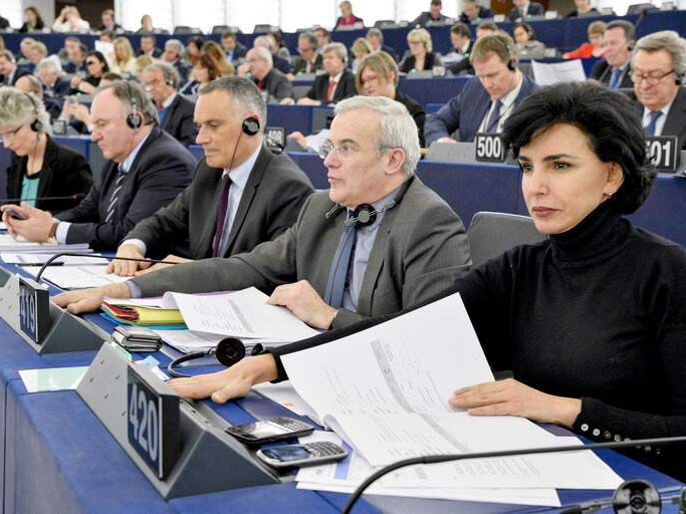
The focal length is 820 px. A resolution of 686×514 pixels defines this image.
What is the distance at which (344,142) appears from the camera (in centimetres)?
195

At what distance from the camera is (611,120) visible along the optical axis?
1.27 metres

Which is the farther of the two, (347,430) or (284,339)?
(284,339)

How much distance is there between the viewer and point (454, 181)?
372cm

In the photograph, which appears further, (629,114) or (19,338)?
(19,338)

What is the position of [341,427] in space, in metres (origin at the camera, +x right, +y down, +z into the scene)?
(0.00, 0.21, 1.02)

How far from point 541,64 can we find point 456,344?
4.39 m

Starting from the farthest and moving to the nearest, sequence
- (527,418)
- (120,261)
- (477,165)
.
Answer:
(477,165) → (120,261) → (527,418)

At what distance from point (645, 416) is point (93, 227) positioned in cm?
218

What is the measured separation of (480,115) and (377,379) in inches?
156

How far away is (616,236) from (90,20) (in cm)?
1838

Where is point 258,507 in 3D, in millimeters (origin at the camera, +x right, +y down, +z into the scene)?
(-86, 256, 842)

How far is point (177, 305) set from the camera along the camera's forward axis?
1.71 metres

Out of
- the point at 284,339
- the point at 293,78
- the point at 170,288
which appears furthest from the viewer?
the point at 293,78

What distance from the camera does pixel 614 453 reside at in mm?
1045

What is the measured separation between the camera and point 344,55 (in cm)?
774

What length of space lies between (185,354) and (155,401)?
55 centimetres

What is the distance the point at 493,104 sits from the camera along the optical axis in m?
4.85

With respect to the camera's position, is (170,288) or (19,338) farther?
(170,288)

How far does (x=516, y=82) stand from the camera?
4.71 metres

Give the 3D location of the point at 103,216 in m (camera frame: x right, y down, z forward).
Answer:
(-0.94, -0.16, 3.24)

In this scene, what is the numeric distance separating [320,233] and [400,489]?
3.94 ft

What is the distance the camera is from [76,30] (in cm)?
1396
